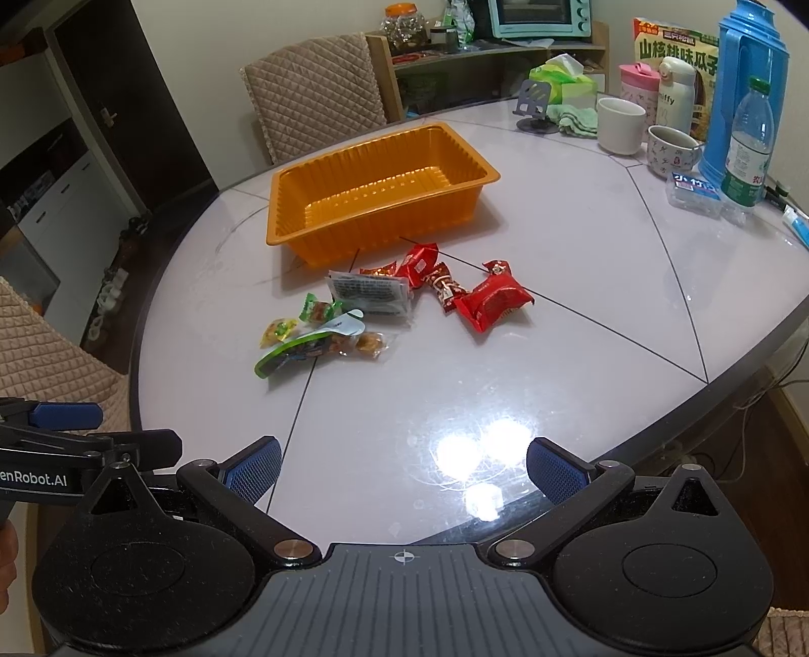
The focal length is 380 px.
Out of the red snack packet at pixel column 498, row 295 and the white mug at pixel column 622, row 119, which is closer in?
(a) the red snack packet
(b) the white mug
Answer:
(a) the red snack packet
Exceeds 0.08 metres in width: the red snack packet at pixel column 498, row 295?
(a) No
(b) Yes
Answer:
(a) No
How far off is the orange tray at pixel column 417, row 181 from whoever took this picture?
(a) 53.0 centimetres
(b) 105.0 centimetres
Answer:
(a) 53.0 centimetres
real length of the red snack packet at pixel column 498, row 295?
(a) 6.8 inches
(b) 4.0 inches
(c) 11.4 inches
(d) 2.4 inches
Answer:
(d) 2.4 inches
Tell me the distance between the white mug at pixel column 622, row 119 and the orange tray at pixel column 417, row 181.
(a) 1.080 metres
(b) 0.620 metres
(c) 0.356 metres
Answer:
(c) 0.356 metres
